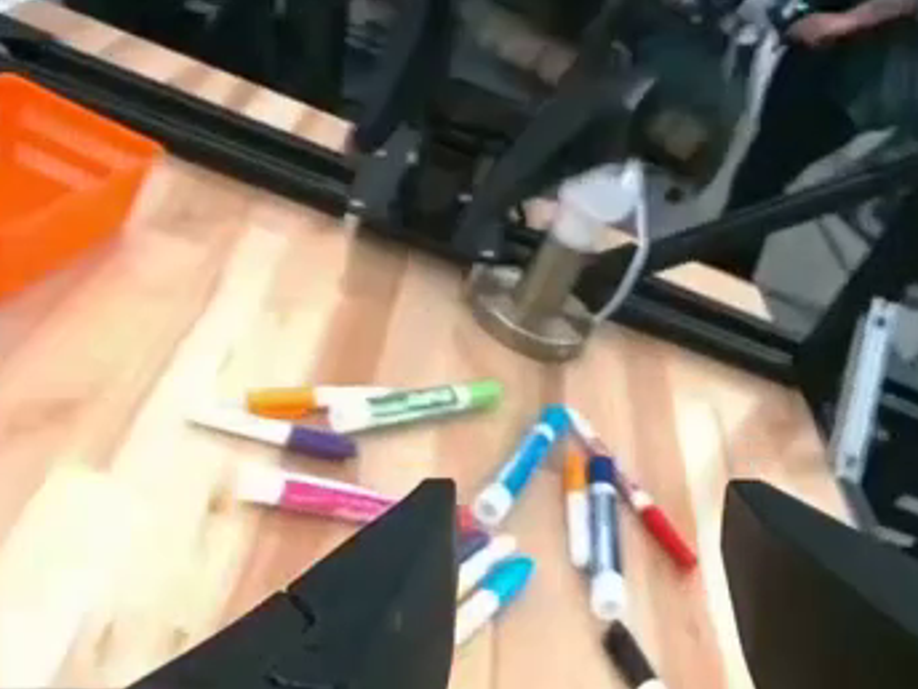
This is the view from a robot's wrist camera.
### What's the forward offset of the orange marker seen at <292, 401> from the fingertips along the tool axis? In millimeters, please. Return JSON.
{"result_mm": 352}

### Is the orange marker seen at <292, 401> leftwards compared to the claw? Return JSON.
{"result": true}

